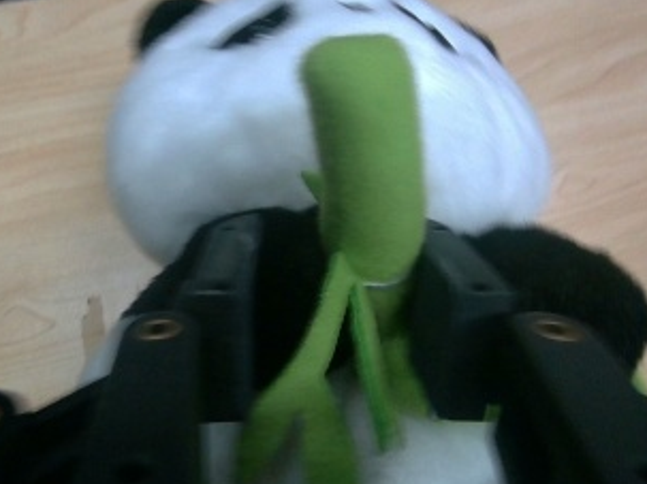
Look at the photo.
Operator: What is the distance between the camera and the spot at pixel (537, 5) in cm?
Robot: 28.4 centimetres
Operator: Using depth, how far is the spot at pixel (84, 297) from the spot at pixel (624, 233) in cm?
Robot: 24.5 centimetres
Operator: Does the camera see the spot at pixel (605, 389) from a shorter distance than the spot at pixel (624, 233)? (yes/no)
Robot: yes
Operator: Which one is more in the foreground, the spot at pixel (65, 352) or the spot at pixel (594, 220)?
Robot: the spot at pixel (65, 352)
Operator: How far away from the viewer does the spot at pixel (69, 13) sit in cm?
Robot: 25.3 centimetres
